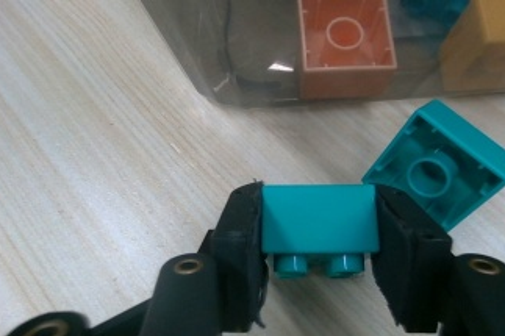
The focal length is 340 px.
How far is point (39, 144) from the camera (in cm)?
13.7
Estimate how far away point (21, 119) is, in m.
0.141
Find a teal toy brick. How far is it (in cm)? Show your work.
Position in the image: (443, 161)
Edges: (396, 137), (482, 202)
Span in the image = √((482 - 396)² + (202 - 137)²) = 108 px
True span ≈ 3.1 cm
Distance from the camera = focal length × true span / span in the image = 340 × 3.1 / 108 = 9.8 cm
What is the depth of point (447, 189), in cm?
10.5
